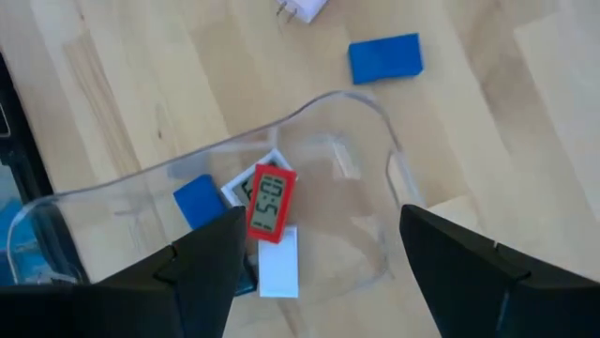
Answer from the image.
> How much should the claw move across and up or down to aim at the blue block seen at (384, 57)? Give it in inches.
Translate 2.6 inches right and 2.1 inches up.
> How far to the left or right of where the gripper is pointing is the red clock seen at (274, 183)? Give it in inches.
1.2 inches left, approximately.
> Is the gripper going to be short of the blue block seen at (384, 57) even after moving 3.5 inches in the direction it points? Return a boolean.
True
> Is the gripper going to be short of the red clock seen at (274, 183) even after moving 9.2 inches in the direction it points? Return a boolean.
False
